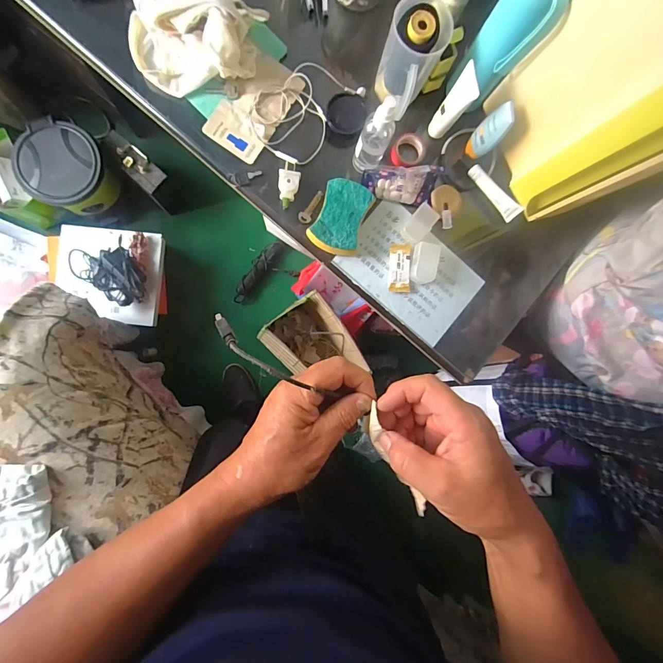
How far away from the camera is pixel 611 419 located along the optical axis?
1.647 feet

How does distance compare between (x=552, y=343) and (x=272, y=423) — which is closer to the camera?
(x=272, y=423)

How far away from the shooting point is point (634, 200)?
0.56m

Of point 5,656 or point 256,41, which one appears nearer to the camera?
point 5,656

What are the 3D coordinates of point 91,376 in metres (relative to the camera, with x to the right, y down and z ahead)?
(-0.500, 0.093, 0.764)

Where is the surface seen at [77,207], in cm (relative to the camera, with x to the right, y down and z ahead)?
(-78.9, -38.7, 113.8)

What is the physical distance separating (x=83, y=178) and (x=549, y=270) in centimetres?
120.2

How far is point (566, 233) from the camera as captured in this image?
26.92 inches

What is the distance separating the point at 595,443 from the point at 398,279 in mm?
417

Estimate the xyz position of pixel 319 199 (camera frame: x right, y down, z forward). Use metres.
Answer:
(-0.018, -0.202, 0.559)

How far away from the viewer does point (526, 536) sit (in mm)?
258

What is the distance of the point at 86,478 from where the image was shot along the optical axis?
2.085ft

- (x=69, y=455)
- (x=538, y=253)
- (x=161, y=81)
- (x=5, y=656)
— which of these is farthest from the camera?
(x=538, y=253)

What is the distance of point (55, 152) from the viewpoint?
39.73 inches

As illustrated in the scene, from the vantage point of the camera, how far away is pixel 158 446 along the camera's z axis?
0.76 meters

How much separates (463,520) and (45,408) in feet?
2.38

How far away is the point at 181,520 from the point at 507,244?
79.0cm

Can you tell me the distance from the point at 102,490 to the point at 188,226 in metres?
0.92

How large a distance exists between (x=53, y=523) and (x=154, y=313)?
68.8cm

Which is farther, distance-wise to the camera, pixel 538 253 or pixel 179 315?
pixel 179 315

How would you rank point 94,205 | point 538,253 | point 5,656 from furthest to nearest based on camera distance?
point 94,205
point 538,253
point 5,656

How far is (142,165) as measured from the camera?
1.10 m

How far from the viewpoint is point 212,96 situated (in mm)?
542
